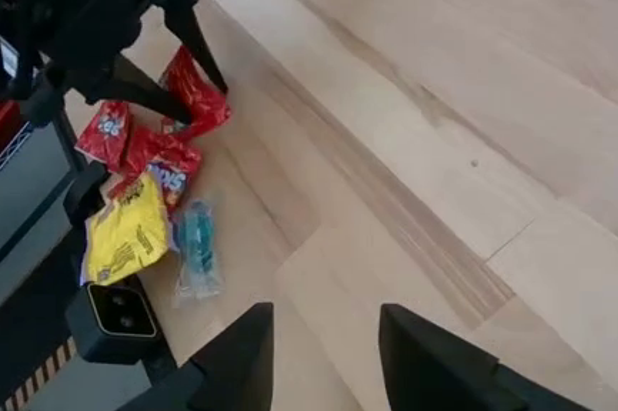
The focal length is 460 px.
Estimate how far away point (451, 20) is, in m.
0.273
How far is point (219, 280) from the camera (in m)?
0.307
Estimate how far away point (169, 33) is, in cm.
41.8
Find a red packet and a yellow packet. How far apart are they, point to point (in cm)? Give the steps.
Red packet: pixel (183, 82), depth ≈ 35.6 cm
Yellow packet: pixel (129, 229), depth ≈ 33.3 cm
Offset in the image plane ≈ 11.9 cm
Depth offset = 35.6 - 33.3 = 2.3 cm
Straight-line distance = √(offset in the image plane² + depth offset²) = √(11.9² + 2.3²) = 12.1 cm
